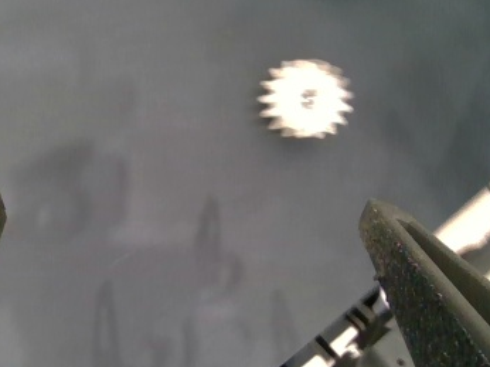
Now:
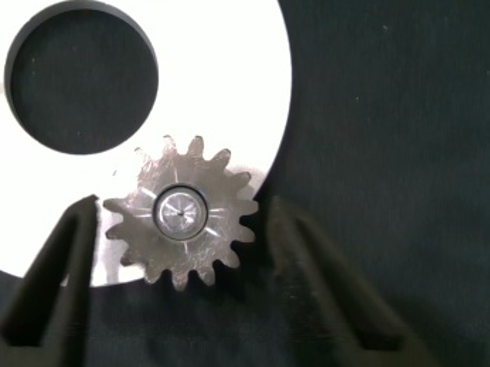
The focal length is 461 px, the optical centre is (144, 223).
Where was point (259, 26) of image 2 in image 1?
out of view
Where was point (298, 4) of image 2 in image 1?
out of view
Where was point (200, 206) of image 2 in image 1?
out of view
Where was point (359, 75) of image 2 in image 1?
out of view
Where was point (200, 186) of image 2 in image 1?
out of view
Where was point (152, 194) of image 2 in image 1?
out of view
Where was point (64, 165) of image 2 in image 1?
out of view
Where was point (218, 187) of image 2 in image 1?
out of view
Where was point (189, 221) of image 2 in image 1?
out of view
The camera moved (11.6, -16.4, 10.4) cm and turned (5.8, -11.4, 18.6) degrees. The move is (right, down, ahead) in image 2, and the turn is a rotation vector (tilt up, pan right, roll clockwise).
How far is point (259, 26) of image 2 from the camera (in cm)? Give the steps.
In image 1: out of view, so can't triangulate
Depth ≈ 15.2 cm
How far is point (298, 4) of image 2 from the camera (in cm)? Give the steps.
In image 1: out of view, so can't triangulate
Depth ≈ 15.8 cm
